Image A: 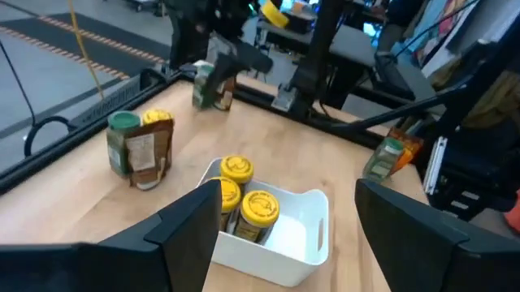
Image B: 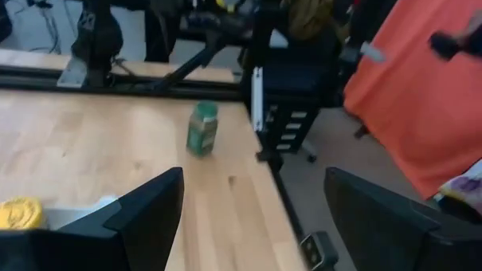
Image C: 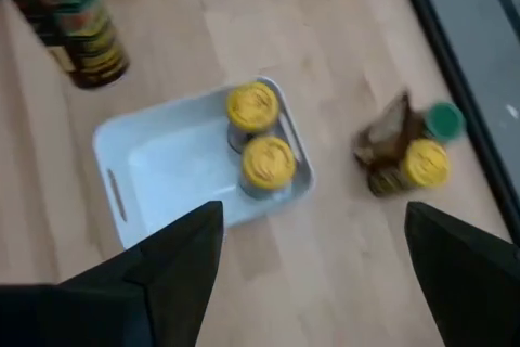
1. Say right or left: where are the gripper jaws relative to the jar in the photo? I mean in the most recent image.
left
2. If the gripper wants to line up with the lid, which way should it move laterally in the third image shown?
left
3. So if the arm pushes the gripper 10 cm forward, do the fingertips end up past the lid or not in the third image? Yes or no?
No
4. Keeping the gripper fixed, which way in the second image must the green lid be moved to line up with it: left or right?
right
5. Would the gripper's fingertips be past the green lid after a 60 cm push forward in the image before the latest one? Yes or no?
Yes
